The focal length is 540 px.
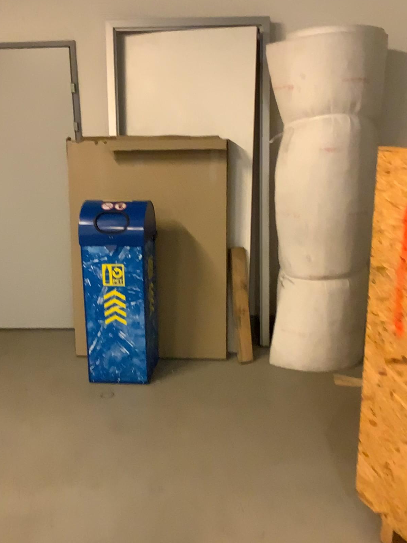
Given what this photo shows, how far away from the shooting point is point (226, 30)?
340 cm

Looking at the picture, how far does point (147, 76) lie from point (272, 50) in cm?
91

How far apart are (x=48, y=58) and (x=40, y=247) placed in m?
1.31

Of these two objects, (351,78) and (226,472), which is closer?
(226,472)

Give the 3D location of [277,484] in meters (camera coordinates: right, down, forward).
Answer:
(0.32, 0.91, 2.34)

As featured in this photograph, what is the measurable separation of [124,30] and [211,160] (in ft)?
3.54

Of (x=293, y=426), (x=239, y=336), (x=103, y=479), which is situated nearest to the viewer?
(x=103, y=479)

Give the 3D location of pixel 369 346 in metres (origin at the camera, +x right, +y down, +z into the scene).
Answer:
(0.59, 0.27, 1.95)

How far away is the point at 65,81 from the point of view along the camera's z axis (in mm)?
3654

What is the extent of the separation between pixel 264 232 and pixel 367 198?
2.17 feet

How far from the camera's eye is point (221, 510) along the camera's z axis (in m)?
2.19

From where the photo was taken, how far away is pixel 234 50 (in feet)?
11.1

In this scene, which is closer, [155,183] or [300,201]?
[300,201]

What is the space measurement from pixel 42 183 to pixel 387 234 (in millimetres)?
2729

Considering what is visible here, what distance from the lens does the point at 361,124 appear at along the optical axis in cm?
309

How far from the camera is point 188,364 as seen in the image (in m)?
3.51

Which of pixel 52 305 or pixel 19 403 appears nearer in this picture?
pixel 19 403

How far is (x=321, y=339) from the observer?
336cm

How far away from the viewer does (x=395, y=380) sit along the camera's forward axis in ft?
6.06

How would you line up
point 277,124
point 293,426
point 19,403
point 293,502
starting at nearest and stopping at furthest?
point 293,502
point 293,426
point 19,403
point 277,124

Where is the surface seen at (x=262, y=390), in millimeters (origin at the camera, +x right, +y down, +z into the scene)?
(341, 687, 3172)

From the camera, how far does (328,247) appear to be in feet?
10.5

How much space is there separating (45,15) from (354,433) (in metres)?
3.19
